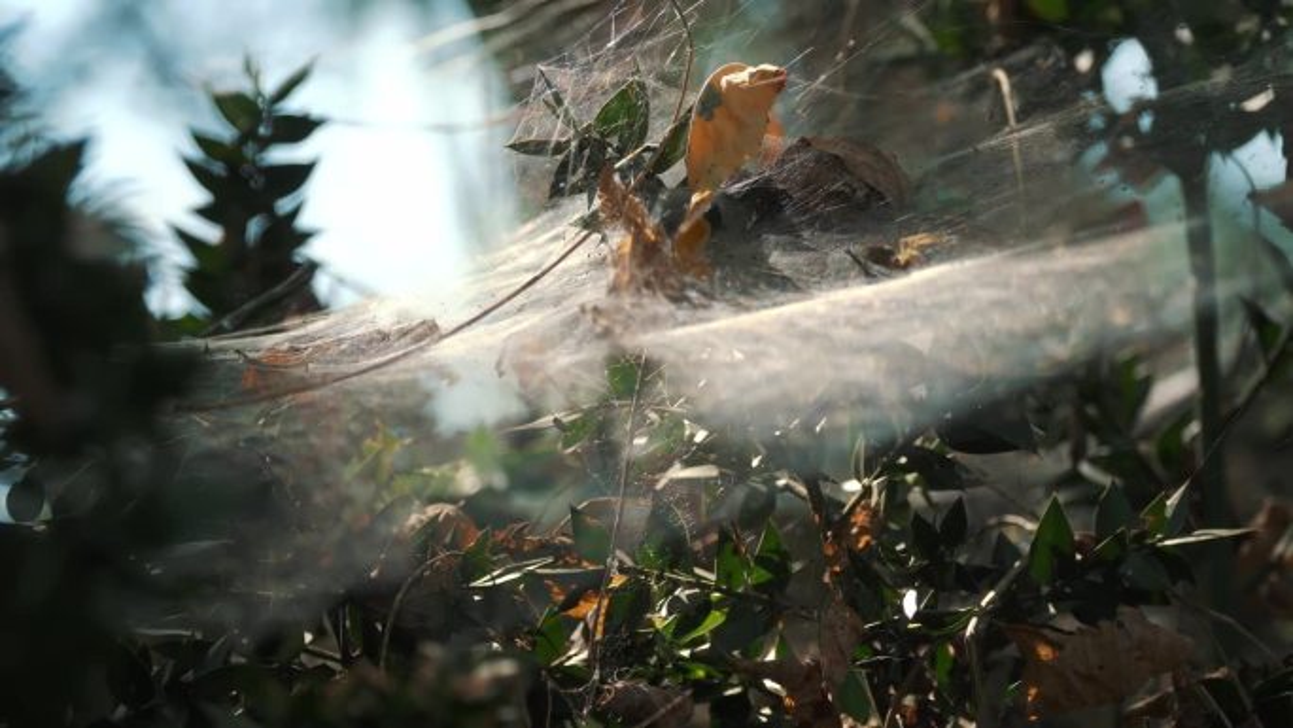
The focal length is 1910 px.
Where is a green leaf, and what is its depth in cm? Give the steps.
Position in the image: (1050, 543)
Endpoints: (1040, 583), (1057, 498)
Size in the image = √((1057 − 1040)² + (583 − 498)²) = 87 px
Physical size ≈ 2.4 cm
Distance = focal length × physical size ÷ size in the image = 1910 × 2.4 ÷ 87 = 52.7 cm
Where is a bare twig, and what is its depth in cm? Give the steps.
Position in the image: (613, 532)
Endpoints: (586, 706), (643, 354)
Size in the image = √((643 − 586)² + (706 − 354)²) = 357 px
Physical size ≈ 9.6 cm
Distance = focal length × physical size ÷ size in the image = 1910 × 9.6 ÷ 357 = 51.4 cm
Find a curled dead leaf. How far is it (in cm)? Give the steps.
Position in the image: (732, 121)
Endpoints: (694, 190), (764, 65)
Size in the image = √((764 − 694)² + (190 − 65)²) = 143 px
Physical size ≈ 3.9 cm
Distance = focal length × physical size ÷ size in the image = 1910 × 3.9 ÷ 143 = 52.1 cm
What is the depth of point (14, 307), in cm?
36.0
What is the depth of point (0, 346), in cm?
36.0
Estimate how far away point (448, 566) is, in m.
0.55
